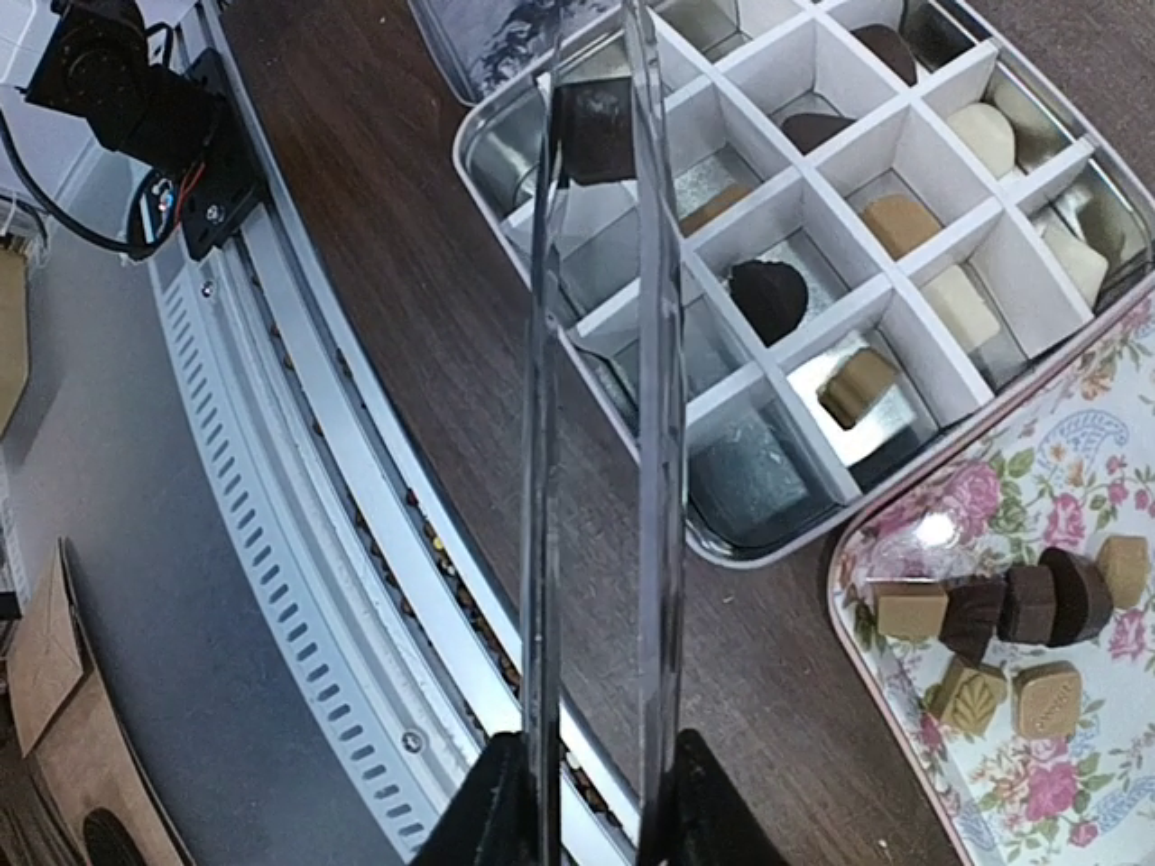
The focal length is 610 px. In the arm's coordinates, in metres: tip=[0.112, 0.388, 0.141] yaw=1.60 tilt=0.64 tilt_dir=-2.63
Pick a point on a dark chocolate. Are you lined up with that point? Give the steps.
Dark chocolate: at (1085, 605)
Where the gripper would land if it went straight down: (596, 756)
Gap right in the image ≈ 0.126 m
Gap up in the image ≈ 0.004 m
Image right, in the arm's axes = (cos(yaw), sin(yaw)) = (cos(1.60), sin(1.60)) = (-0.029, 1.000)
Image up, in the arm's axes = (-sin(yaw), cos(yaw)) = (-1.000, -0.029)
Move = gap right × image right + gap up × image up = 0.126 × (-0.029, 1.000) + 0.004 × (-1.000, -0.029) = (-0.008, 0.126) m
Goal = tip + move = (0.112, 0.388) + (-0.008, 0.126) = (0.104, 0.514) m
Distance to move = √((-0.008)² + 0.126²) = 0.126 m
Lined up (within 0.02 m)? 0.126 ≥ 0.02, so no
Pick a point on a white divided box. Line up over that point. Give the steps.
White divided box: at (780, 469)
Where the gripper would land if it went straight down: (596, 756)
Gap right in the image ≈ 0.027 m
Gap up in the image ≈ 0.054 m
Image right, in the arm's axes = (cos(yaw), sin(yaw)) = (cos(1.60), sin(1.60)) = (-0.029, 1.000)
Image up, in the arm's axes = (-sin(yaw), cos(yaw)) = (-1.000, -0.029)
Move = gap right × image right + gap up × image up = 0.027 × (-0.029, 1.000) + 0.054 × (-1.000, -0.029) = (-0.055, 0.025) m
Goal = tip + move = (0.112, 0.388) + (-0.055, 0.025) = (0.057, 0.413) m
Distance to move = √((-0.055)² + 0.025²) = 0.060 m
Lined up to begin with (within 0.02 m)? 0.060 ≥ 0.02, so no
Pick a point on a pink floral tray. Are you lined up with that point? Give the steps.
Pink floral tray: at (1060, 473)
Where the gripper would land if it went straight down: (596, 756)
Gap right in the image ≈ 0.129 m
Gap up in the image ≈ 0.046 m
Image right, in the arm's axes = (cos(yaw), sin(yaw)) = (cos(1.60), sin(1.60)) = (-0.029, 1.000)
Image up, in the arm's axes = (-sin(yaw), cos(yaw)) = (-1.000, -0.029)
Move = gap right × image right + gap up × image up = 0.129 × (-0.029, 1.000) + 0.046 × (-1.000, -0.029) = (-0.050, 0.128) m
Goal = tip + move = (0.112, 0.388) + (-0.050, 0.128) = (0.062, 0.516) m
Distance to move = √((-0.050)² + 0.128²) = 0.137 m
Lined up (within 0.02 m)? 0.137 ≥ 0.02, so no
